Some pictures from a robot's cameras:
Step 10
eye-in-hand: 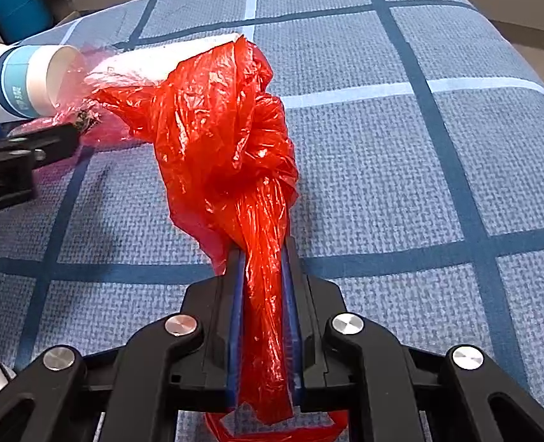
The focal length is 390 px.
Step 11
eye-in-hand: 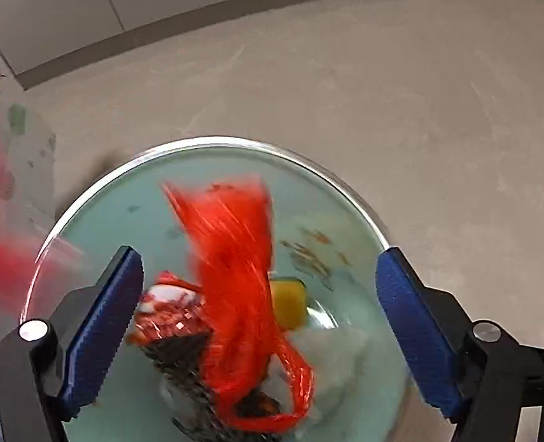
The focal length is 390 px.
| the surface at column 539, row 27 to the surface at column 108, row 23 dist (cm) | 126.1 |
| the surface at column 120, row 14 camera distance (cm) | 95.6 |
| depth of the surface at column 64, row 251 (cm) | 22.2 |
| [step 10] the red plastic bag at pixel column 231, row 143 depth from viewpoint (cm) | 11.5 |
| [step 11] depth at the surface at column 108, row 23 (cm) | 97.0 |
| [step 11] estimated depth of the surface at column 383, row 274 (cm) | 11.3 |
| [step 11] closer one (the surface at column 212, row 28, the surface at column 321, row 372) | surface at column 321, row 372 |
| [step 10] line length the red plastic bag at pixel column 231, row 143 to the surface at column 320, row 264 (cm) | 7.2 |
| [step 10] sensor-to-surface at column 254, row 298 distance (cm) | 10.5 |
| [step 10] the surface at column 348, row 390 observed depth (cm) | 7.0 |
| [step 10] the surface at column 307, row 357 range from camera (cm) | 7.5 |
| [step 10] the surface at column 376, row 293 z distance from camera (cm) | 15.2 |
